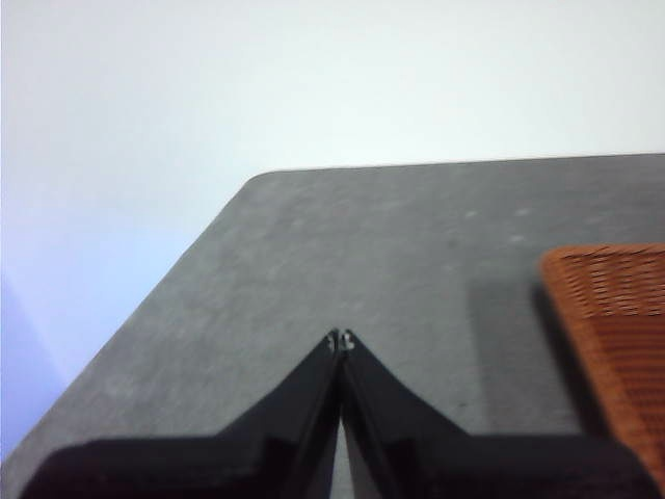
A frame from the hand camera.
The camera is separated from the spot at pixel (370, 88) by 0.75 meters.
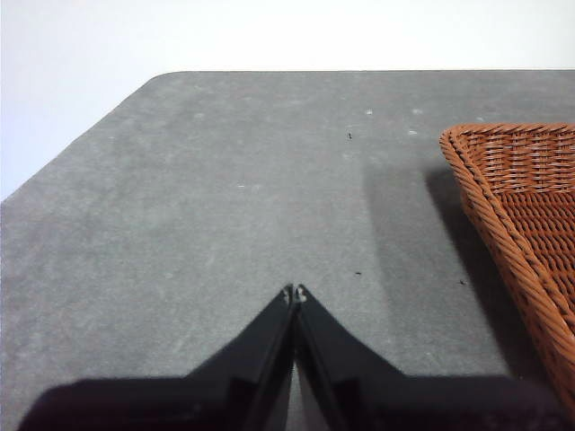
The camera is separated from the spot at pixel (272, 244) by 0.33 meters.
